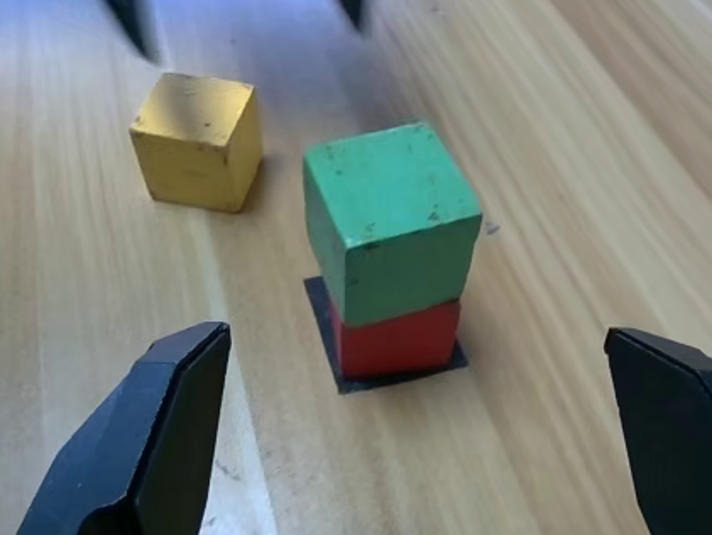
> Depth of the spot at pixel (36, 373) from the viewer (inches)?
~9.1 inches.
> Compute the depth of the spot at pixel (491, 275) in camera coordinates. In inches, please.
~10.4 inches.
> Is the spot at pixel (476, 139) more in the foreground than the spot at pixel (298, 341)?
Nope.
